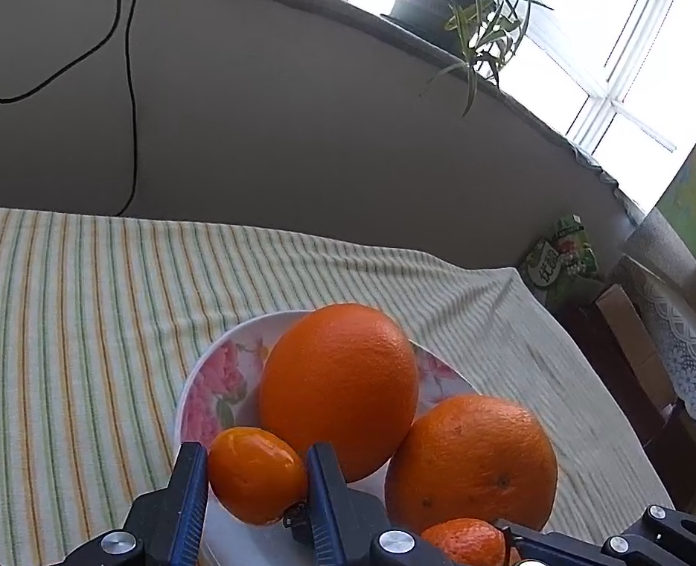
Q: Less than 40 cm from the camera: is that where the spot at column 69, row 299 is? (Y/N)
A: Y
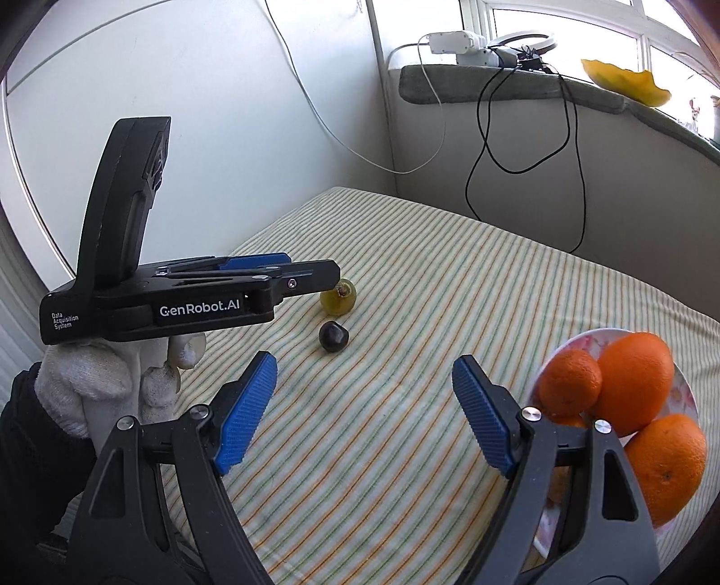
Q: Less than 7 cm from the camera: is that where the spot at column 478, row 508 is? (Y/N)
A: N
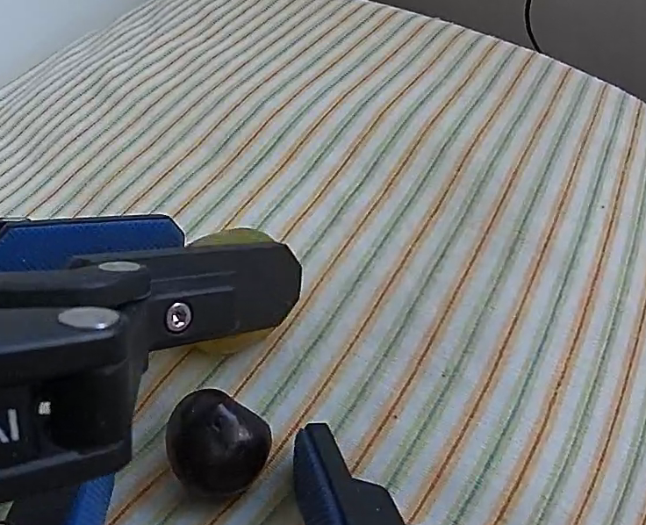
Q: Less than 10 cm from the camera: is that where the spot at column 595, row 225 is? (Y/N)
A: N
